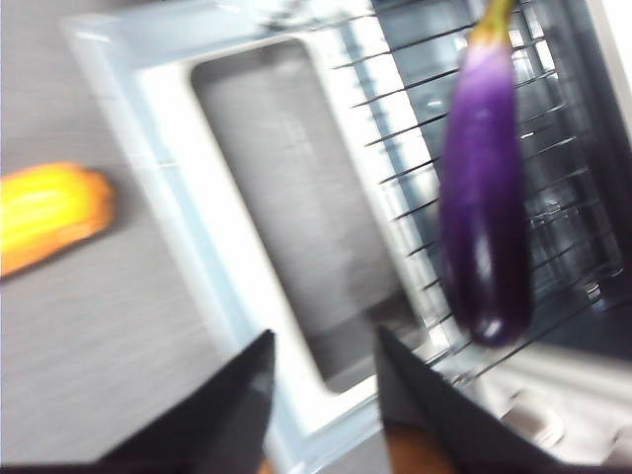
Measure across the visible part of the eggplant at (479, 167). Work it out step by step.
Actual size ≈ 18.5 cm
Edges: (473, 30), (489, 345)
Apparent size = √((489 - 473)² + (345 - 30)²) = 315 px
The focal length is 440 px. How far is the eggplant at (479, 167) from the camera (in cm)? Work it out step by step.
Depth = focal length · actual size / apparent size = 440 · 18.5 / 315 = 25.8 cm
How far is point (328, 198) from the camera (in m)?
0.327
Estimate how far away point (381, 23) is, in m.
0.327
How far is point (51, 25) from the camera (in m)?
0.265
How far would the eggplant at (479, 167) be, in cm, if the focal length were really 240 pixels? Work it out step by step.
Depth = focal length · actual size / apparent size = 240 · 18.5 / 315 = 14.1 cm
